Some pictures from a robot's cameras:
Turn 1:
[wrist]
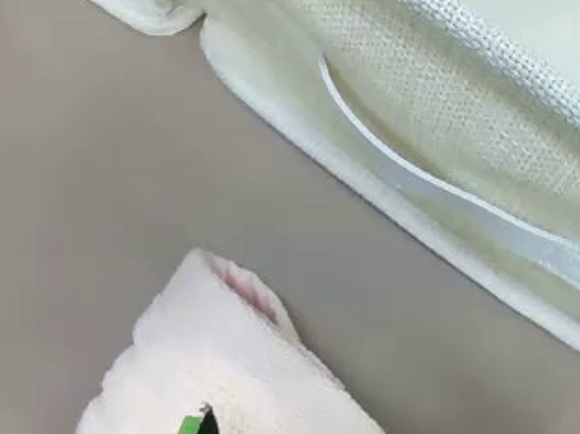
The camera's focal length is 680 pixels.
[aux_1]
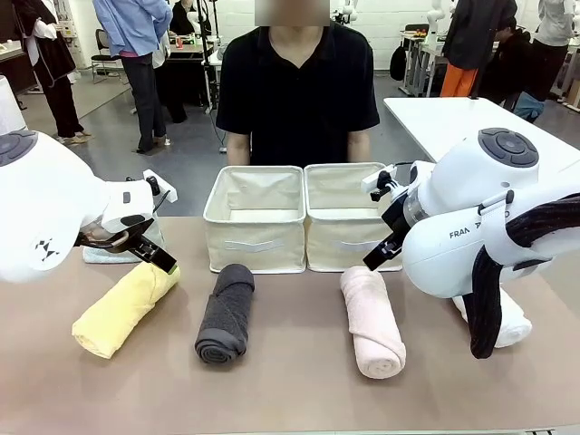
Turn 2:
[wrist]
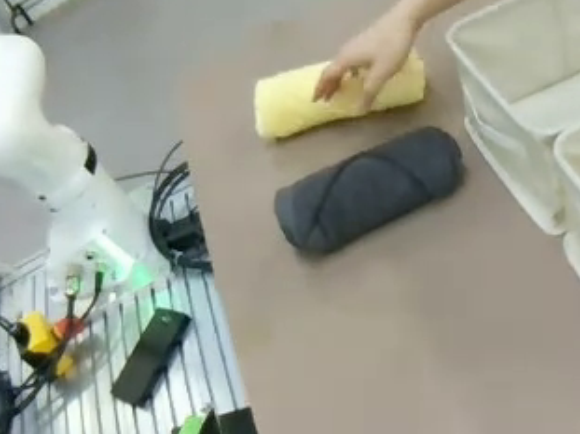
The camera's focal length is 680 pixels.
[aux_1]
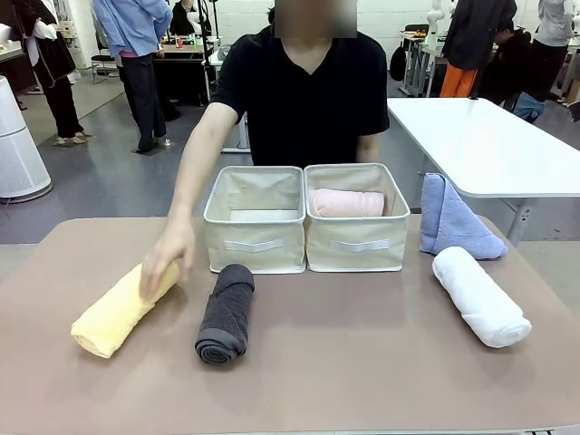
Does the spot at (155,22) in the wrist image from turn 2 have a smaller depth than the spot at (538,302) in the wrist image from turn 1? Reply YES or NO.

NO

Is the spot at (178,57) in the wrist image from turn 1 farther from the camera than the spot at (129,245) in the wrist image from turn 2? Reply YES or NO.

NO

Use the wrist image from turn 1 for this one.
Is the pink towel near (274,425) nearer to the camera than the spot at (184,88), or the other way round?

The pink towel near (274,425)

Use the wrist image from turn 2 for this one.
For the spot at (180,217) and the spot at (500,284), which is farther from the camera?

The spot at (180,217)

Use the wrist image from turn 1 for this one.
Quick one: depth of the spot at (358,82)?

17.4 cm

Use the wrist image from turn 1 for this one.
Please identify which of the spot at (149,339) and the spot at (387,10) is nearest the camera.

The spot at (387,10)

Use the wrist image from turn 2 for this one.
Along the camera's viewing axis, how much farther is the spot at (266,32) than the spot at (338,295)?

42.1 cm

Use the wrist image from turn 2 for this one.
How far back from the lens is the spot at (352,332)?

67.4 cm

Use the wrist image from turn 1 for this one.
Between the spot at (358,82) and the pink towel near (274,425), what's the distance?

9.5 cm

